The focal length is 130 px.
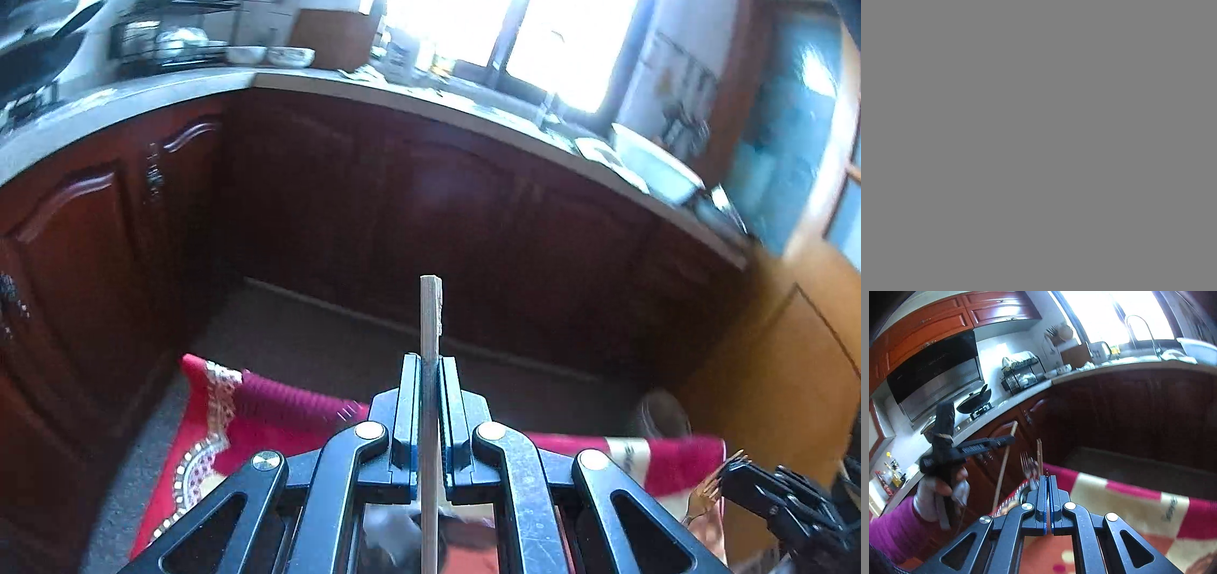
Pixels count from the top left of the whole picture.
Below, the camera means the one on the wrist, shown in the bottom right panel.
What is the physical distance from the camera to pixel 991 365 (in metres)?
1.20

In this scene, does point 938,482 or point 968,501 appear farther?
point 968,501

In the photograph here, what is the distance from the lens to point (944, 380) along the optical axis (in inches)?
33.97

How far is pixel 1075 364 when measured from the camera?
4.263 feet

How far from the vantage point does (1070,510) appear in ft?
0.24

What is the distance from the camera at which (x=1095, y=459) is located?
118.2 centimetres

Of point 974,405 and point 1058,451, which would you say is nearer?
point 974,405

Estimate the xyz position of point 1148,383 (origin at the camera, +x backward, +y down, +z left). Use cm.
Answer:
(-54.0, -36.3, -60.2)

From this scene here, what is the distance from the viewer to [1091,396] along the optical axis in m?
0.91

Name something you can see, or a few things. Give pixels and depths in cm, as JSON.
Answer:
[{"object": "tablecloth", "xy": [1118, 500], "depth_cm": 28.4}]

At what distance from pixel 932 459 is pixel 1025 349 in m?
1.81

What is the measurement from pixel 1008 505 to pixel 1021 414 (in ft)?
2.16

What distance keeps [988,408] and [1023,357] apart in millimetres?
709

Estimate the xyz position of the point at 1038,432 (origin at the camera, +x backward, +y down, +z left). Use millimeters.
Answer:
(-1086, -107, 45)

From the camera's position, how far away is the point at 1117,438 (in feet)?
3.17

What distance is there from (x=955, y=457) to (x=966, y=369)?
1259mm

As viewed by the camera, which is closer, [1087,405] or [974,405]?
[974,405]

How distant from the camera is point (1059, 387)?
3.497ft
